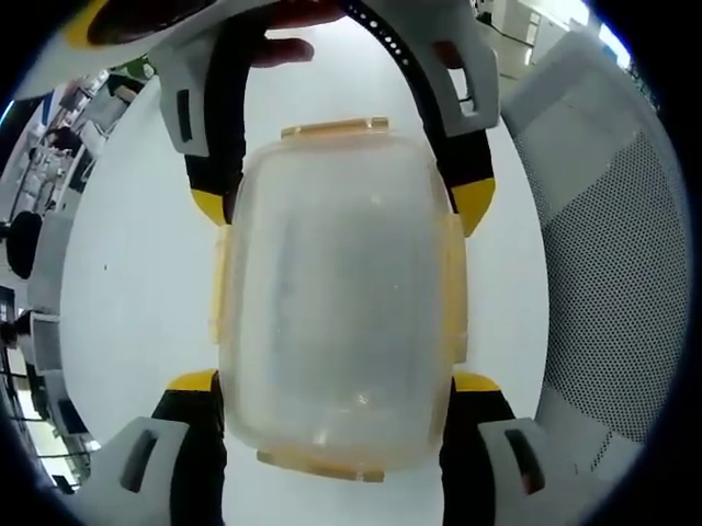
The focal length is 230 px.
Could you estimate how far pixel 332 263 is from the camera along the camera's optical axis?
136 millimetres

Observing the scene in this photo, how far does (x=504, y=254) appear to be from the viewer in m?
0.15

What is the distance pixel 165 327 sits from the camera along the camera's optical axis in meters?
0.20

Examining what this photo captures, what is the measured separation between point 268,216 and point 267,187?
0.82 inches

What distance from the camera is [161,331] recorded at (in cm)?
19.5

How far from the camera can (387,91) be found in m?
0.21

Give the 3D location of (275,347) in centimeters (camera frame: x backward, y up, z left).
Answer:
(-13.0, -5.0, 4.1)

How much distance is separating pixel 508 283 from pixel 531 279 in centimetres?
2.5

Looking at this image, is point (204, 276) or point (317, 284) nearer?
point (317, 284)

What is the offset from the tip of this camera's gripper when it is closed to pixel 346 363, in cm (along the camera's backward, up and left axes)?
(-0.3, -0.7, -0.3)

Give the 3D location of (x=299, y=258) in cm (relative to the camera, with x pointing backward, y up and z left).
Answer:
(-13.8, 0.4, 2.7)

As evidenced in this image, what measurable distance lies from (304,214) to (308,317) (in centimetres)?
6.3

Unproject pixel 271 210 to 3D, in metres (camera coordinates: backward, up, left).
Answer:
(-0.142, 0.035, 0.047)

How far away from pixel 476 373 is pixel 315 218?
0.16m

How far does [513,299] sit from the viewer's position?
14.3 centimetres

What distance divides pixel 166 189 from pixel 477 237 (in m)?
0.38

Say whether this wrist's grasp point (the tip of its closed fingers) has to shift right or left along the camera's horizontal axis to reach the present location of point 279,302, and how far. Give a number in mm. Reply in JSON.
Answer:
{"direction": "left", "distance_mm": 37}

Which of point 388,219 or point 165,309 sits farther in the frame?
point 165,309

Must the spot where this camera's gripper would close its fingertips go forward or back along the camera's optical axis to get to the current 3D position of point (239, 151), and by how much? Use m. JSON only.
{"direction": "back", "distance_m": 0.039}

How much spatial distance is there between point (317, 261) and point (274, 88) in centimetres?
28.2

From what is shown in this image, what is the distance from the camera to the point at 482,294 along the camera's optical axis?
0.490 feet

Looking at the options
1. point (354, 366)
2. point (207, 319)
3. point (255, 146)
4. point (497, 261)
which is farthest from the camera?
point (255, 146)

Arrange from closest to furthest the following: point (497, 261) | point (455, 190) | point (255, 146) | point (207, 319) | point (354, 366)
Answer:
point (455, 190) < point (354, 366) < point (497, 261) < point (207, 319) < point (255, 146)

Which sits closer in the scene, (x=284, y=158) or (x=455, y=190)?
(x=455, y=190)

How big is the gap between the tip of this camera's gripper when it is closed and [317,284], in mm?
43

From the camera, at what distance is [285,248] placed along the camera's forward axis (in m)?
0.14

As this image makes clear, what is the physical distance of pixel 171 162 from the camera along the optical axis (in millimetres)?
256
